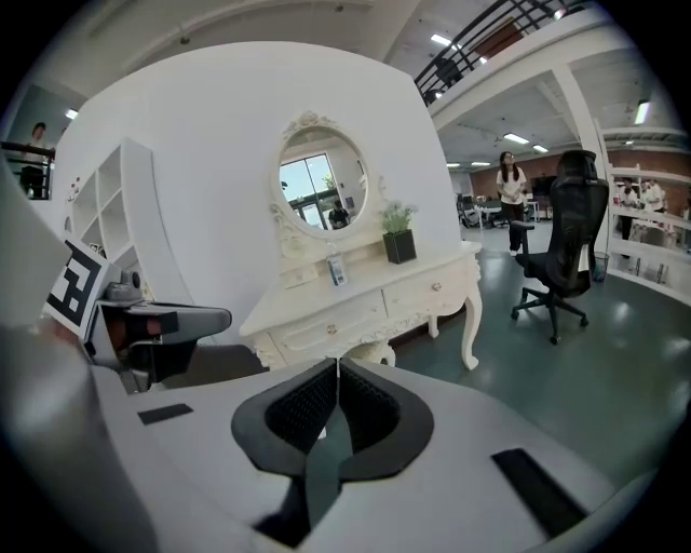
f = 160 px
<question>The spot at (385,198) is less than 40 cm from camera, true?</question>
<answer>no</answer>
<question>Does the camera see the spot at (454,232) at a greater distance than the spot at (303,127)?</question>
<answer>yes</answer>
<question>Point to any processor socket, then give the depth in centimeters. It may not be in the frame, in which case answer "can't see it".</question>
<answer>can't see it</answer>
